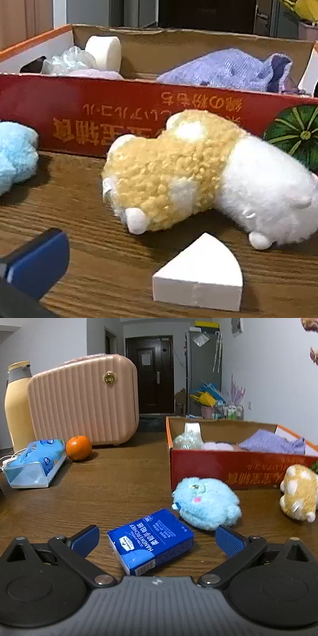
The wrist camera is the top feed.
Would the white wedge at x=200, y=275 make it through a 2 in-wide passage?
Yes
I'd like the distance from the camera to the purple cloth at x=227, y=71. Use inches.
Estimated at 13.4 in.
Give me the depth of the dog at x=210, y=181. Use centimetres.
24.3 cm.
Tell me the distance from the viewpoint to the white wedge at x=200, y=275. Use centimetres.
Looks like 19.0 cm.
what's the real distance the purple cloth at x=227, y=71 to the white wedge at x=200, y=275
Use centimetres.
19.8 cm
